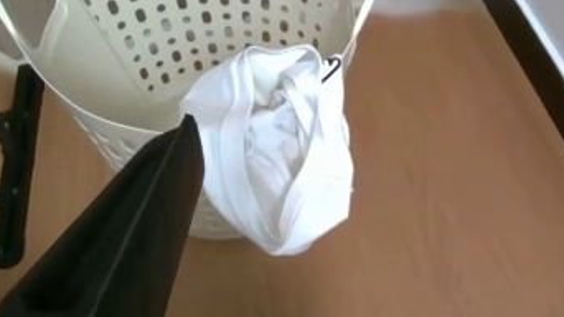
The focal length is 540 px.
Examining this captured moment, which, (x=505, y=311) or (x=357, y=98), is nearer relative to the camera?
(x=505, y=311)

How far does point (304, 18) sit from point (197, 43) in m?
0.190

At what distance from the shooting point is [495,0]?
3.674ft

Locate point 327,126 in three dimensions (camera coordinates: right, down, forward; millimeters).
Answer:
(47, -33, 545)

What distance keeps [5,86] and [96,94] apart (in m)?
0.341

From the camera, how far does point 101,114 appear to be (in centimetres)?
81.4

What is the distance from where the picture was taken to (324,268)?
2.610 feet

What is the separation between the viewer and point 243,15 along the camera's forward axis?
876 mm

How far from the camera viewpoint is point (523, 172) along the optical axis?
875 millimetres

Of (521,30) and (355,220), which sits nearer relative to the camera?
(355,220)

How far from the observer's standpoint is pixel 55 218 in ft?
2.868

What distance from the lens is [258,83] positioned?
1.912ft

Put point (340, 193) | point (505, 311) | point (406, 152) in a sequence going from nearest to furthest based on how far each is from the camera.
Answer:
point (340, 193)
point (505, 311)
point (406, 152)

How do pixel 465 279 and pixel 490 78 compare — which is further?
pixel 490 78

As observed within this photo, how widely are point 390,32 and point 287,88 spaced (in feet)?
2.037

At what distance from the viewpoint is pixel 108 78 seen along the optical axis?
84.5 centimetres

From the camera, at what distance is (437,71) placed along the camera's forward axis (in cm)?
103.3

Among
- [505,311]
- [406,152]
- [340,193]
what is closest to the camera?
[340,193]

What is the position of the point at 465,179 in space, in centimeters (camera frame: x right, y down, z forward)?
(31.2, 3.5, 87.4)

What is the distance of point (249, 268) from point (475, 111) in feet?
1.656

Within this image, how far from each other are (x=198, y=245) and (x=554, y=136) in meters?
0.648

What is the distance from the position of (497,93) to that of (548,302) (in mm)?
426

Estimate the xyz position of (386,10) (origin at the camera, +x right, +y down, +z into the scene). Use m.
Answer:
(0.231, -0.324, 1.155)
